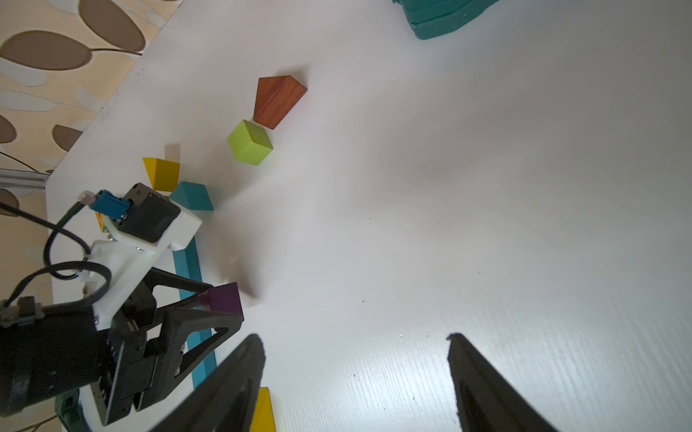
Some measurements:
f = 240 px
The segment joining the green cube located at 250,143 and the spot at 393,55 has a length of 16.2cm.
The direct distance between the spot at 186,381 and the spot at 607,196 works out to 47.5cm.
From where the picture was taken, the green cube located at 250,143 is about 25.5cm away.
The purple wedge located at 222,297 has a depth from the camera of 25.2cm.
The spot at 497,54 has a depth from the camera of 18.3cm.
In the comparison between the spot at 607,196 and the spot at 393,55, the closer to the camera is the spot at 607,196.
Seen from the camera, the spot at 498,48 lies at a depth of 18.2cm.
